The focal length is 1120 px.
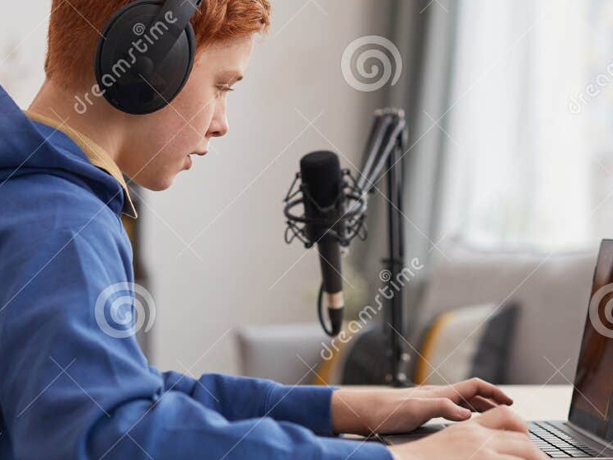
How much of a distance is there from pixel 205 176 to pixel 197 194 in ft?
0.24

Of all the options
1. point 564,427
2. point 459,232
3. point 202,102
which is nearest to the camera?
point 202,102

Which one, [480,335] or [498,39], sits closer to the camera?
[480,335]

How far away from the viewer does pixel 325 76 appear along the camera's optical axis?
169 inches

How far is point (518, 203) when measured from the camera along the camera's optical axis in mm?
3753

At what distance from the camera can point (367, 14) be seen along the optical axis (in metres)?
4.31

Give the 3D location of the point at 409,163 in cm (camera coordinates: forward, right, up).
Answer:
(403, 37, 24)

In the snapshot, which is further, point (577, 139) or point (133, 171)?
point (577, 139)

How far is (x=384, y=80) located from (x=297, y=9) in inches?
16.9

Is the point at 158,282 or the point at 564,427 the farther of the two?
the point at 158,282

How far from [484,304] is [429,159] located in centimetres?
87

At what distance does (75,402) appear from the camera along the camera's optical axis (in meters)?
0.83

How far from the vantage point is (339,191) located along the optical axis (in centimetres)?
147

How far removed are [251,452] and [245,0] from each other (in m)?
0.48

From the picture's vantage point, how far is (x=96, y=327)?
855mm

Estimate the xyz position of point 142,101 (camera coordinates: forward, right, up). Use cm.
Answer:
(107, -16, 12)

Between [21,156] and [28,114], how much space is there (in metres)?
0.10

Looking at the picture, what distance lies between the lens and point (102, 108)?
109 centimetres

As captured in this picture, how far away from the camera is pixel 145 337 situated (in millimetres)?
3794

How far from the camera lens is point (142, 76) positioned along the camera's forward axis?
3.37 ft

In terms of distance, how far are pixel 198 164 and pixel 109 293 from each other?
329cm

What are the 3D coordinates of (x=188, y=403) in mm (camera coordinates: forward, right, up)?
(874, -93, -135)

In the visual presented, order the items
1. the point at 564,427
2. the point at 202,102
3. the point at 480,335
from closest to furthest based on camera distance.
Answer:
the point at 202,102, the point at 564,427, the point at 480,335
